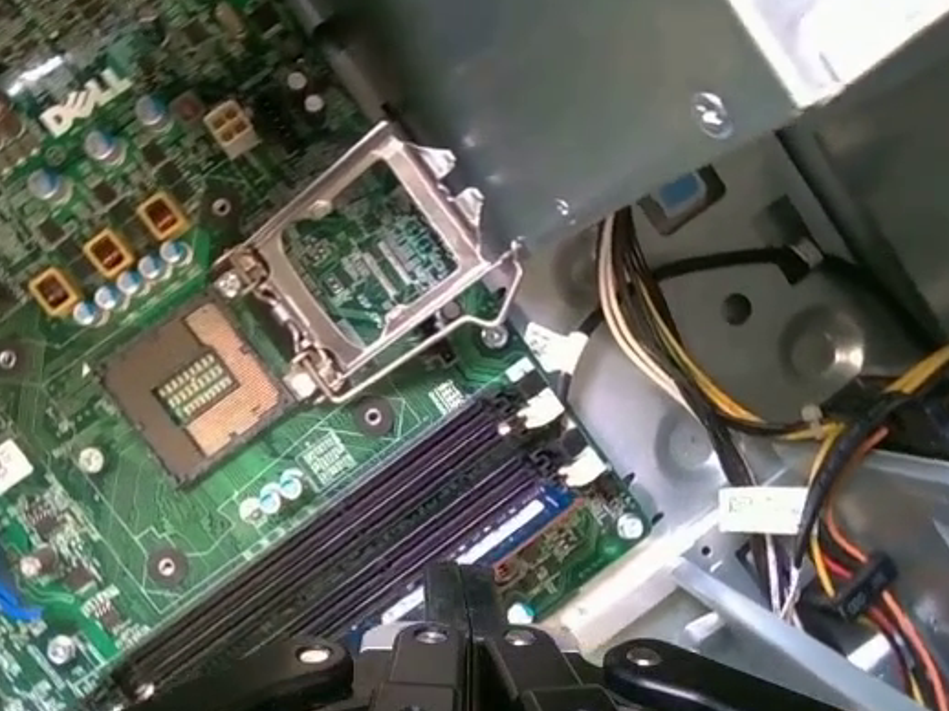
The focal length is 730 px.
Question: Of the two upright gridlines in a rule-of-thirds overlay, which one, right or left, is more distant from the open processor socket?
Answer: right

Question: Does the open processor socket fall inside the left half of the frame?
Answer: yes

Question: Counting pixel rows from the top of the image, which of the ram or the open processor socket has the lower row index?
Answer: the open processor socket

